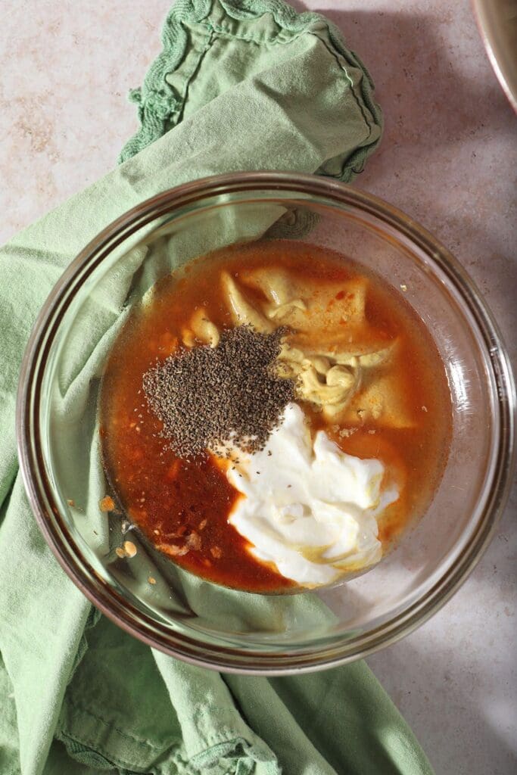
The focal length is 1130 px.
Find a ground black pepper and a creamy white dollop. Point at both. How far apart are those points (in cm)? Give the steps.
Ground black pepper: pixel (219, 392), depth: about 42.2 cm
Creamy white dollop: pixel (309, 504), depth: about 42.2 cm
Difference across the image: about 5.3 cm
Depth difference = 42.2 - 42.2 = 0.0 cm
Total distance = sqrt(difference across the image^2 + depth difference^2) = sqrt(5.3^2 + 0.0^2) = 5.3 cm
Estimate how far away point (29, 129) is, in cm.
47.1
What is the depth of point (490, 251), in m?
0.476
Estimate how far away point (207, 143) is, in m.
0.437
